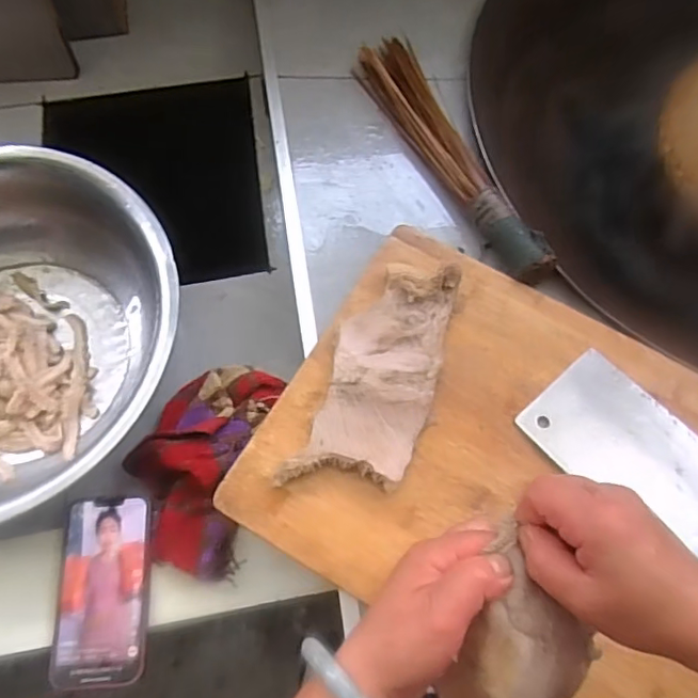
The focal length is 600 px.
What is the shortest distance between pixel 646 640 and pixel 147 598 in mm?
389

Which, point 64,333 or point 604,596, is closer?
point 604,596

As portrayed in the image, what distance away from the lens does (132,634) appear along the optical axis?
0.490m

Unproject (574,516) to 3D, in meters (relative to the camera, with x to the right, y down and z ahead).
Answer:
(0.110, 0.081, 0.291)

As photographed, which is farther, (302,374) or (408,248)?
(408,248)

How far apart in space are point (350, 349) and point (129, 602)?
279 millimetres

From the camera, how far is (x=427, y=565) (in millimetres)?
324

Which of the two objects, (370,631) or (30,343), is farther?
(30,343)

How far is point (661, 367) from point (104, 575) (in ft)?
1.700

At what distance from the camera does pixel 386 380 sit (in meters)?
0.487

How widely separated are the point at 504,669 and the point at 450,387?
24.3 cm

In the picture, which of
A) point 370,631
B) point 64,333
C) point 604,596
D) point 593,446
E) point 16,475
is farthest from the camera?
point 64,333

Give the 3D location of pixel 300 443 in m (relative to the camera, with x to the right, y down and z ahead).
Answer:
(-0.039, 0.077, 0.484)

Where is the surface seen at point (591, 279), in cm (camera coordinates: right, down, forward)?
(34.7, -10.0, 85.3)

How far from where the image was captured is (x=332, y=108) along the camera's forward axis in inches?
26.07

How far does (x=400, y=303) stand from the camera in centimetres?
52.4

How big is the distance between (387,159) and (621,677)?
1.670 feet

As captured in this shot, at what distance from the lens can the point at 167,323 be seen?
1.702 ft

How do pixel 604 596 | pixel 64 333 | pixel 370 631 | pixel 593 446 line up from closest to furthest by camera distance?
pixel 604 596 → pixel 370 631 → pixel 593 446 → pixel 64 333

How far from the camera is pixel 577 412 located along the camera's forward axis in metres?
0.503

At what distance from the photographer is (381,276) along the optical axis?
54.6 cm

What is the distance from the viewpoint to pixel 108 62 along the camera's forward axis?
2.539 ft

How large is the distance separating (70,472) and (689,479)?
488 millimetres
